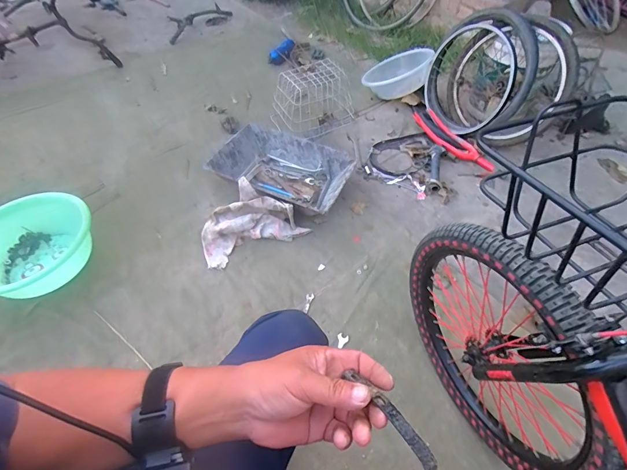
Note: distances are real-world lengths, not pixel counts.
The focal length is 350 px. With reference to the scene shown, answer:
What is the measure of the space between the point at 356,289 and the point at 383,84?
3.182ft

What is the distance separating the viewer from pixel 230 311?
1.010 metres

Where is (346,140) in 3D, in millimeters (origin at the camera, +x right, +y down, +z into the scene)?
(139, -401, 1485)

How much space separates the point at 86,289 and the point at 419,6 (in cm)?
202.3

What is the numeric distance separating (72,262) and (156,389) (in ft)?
2.737

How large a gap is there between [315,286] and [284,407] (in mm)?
766

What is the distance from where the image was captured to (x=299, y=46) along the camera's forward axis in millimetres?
1776

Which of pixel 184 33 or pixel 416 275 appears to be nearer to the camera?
pixel 416 275

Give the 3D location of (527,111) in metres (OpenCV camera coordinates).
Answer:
(0.962, -0.554, 1.563)

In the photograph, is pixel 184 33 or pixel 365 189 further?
pixel 184 33

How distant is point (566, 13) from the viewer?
1.771 meters

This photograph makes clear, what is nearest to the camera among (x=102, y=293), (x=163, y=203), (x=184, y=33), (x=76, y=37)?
(x=102, y=293)

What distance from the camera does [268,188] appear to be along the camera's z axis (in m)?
1.241

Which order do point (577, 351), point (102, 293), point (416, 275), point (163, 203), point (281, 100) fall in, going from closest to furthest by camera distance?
point (577, 351), point (416, 275), point (102, 293), point (163, 203), point (281, 100)

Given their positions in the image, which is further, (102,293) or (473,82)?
(473,82)

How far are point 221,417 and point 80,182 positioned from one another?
1.316m

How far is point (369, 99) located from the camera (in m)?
1.636

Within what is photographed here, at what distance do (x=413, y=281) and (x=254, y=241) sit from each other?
1.748ft

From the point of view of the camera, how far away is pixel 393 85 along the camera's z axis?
1.524 meters

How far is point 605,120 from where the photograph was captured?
1.378 m

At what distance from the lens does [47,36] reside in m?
1.620

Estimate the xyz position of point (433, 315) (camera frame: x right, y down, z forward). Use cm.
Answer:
(29.6, 19.8, 85.9)

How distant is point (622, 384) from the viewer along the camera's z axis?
420 mm
